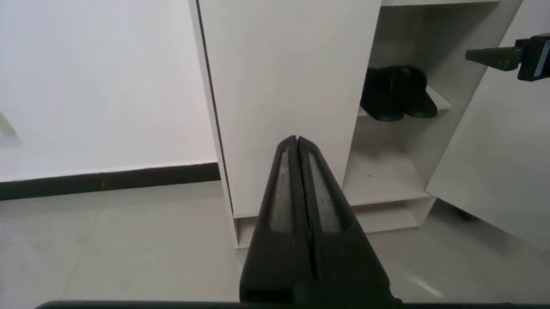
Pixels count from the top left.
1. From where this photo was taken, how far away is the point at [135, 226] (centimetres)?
70.0 cm from the camera.
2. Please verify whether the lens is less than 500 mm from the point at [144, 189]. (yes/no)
No
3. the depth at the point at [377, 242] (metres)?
Maybe 0.686 m.
